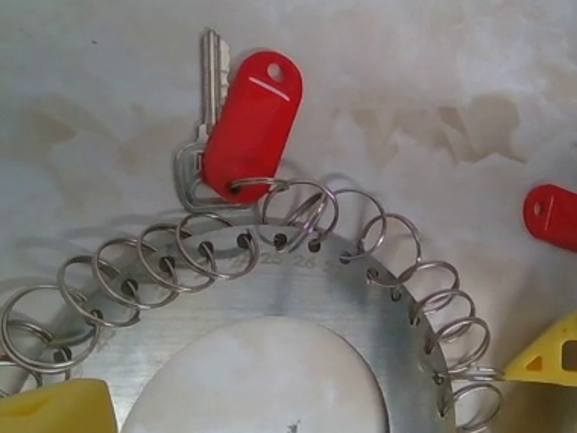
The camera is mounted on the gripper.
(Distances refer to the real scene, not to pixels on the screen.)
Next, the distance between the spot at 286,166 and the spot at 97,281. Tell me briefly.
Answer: Roughly 6.4 centimeters.
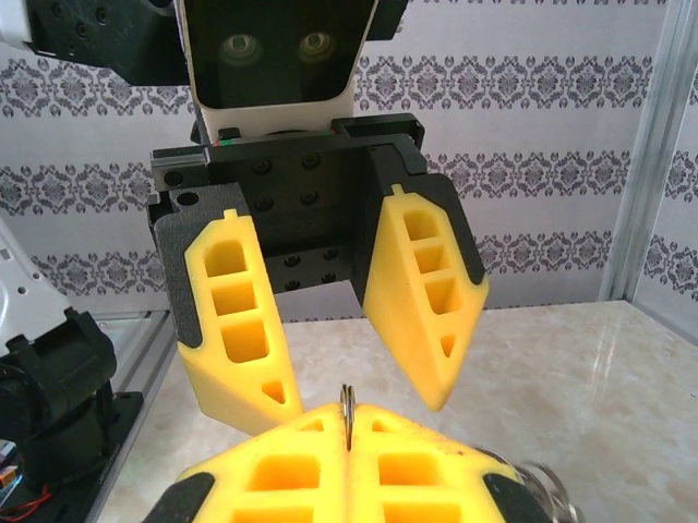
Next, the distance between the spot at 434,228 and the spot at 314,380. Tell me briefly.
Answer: Roughly 41.8 centimeters.
